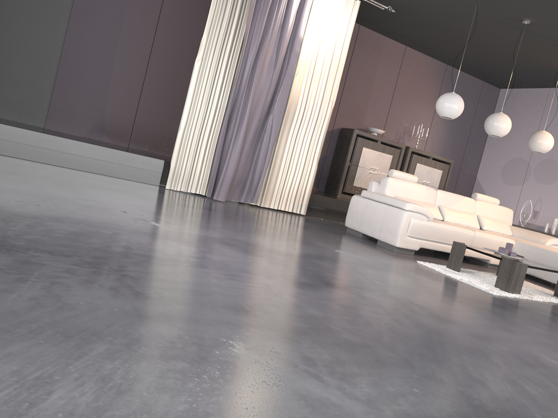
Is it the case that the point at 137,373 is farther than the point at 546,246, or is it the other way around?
the point at 546,246

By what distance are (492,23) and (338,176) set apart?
9.69ft

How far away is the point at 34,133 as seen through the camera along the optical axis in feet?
15.9

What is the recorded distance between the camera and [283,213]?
6.00 m

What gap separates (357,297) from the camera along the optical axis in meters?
2.63

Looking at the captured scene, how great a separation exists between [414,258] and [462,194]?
4943 millimetres

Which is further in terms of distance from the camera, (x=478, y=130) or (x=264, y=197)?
(x=478, y=130)

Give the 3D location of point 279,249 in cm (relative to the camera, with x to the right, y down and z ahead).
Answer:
(0, 46, 346)

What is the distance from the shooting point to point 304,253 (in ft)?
11.7

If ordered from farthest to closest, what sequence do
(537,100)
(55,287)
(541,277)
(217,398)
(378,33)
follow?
(537,100) → (378,33) → (541,277) → (55,287) → (217,398)

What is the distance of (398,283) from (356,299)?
2.73 ft

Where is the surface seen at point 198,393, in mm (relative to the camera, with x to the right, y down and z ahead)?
(-202, 524, 1213)

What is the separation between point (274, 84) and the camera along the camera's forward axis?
5.66m

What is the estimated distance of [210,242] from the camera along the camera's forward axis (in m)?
3.10

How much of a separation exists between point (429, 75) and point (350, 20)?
2.81 m

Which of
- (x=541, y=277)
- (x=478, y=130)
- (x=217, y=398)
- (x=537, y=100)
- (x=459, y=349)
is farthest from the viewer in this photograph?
(x=478, y=130)

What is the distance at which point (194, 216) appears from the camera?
156 inches

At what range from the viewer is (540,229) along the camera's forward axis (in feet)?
26.3

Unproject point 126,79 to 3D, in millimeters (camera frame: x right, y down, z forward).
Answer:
(-1937, -1338, 6118)

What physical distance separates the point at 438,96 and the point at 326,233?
4.70 m

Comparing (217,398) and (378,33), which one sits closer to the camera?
(217,398)

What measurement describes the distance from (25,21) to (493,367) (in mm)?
5819

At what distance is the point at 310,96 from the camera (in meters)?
6.06
